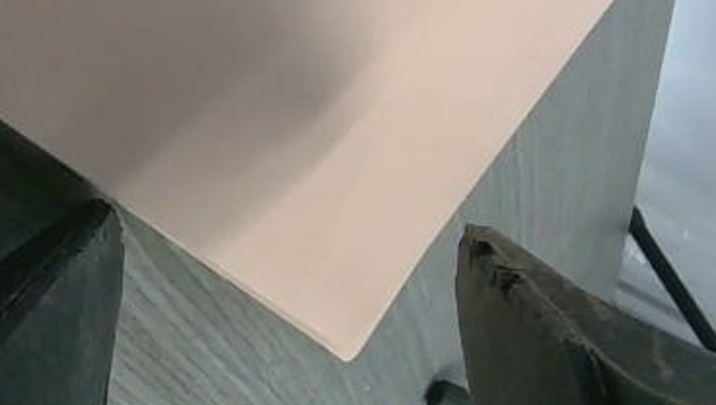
z offset pixel (139, 166) from pixel (18, 59) (m) = 0.032
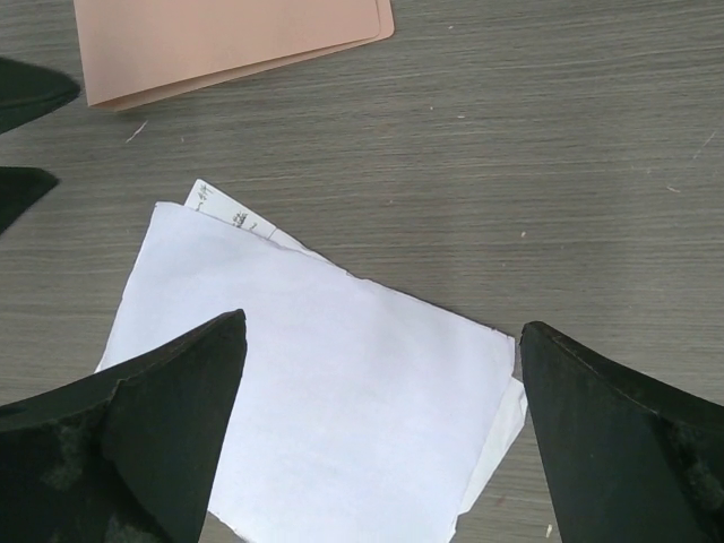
z offset pixel (218, 514) from pixel (669, 126) (m) = 0.071
